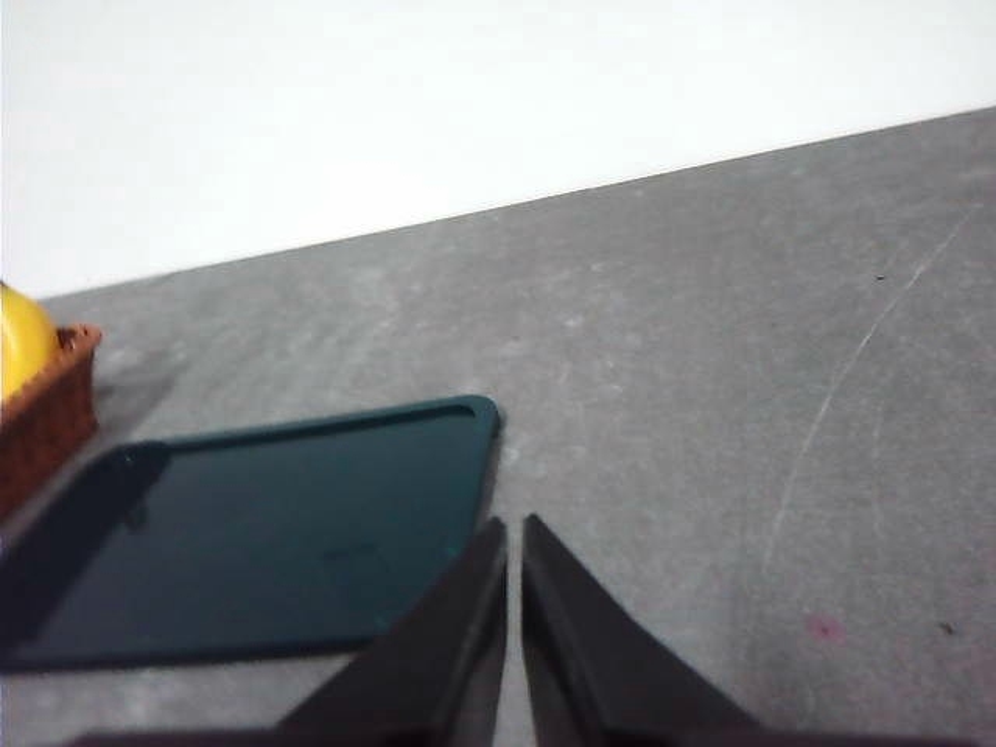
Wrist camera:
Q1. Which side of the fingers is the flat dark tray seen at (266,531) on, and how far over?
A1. left by 122 mm

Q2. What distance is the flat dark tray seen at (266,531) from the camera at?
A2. 351 mm

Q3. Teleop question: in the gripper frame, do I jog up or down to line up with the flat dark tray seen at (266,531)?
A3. down

